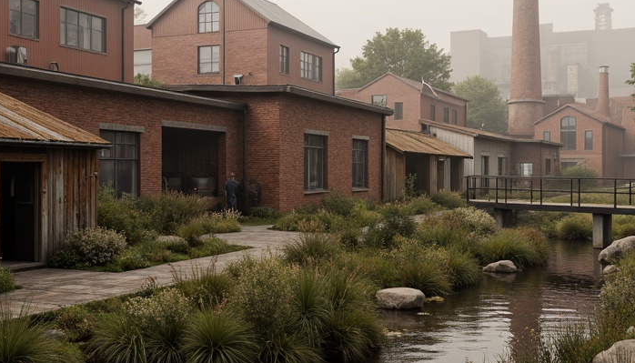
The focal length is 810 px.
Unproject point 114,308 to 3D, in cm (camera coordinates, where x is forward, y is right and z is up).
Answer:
(1040, -261, -163)

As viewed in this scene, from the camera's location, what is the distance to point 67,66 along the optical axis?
26.9 meters

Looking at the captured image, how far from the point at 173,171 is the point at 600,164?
152ft

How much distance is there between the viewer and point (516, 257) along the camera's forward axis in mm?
20234

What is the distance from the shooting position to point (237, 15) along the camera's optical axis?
126 feet

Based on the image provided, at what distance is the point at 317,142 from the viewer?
29.6m

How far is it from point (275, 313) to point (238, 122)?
55.7 feet

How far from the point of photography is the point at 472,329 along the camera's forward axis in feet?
40.5

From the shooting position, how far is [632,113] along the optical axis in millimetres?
70382

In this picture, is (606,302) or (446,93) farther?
(446,93)

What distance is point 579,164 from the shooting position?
64.7 m

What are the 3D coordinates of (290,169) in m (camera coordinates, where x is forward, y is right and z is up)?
(27.05, -0.91, 0.41)

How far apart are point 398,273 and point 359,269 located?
1.12 m

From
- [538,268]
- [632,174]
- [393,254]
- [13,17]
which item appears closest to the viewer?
[393,254]

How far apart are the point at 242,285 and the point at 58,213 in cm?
550

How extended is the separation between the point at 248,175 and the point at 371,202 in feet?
22.9

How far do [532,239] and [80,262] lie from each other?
12.6 m

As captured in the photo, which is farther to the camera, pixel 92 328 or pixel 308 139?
pixel 308 139

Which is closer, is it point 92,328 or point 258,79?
point 92,328

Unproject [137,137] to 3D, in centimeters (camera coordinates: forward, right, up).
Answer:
(2189, -492, 119)

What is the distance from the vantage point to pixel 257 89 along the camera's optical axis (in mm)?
26264

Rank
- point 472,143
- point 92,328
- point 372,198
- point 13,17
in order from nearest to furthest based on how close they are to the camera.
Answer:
1. point 92,328
2. point 13,17
3. point 372,198
4. point 472,143

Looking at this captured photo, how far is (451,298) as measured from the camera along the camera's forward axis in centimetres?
1533
